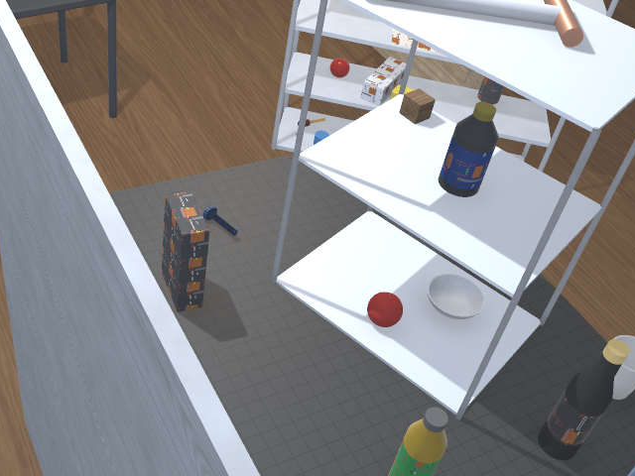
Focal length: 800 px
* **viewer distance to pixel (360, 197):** 1.17 metres
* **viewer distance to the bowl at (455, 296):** 1.43 metres
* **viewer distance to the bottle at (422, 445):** 1.05 metres
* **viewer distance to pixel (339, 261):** 1.45 metres
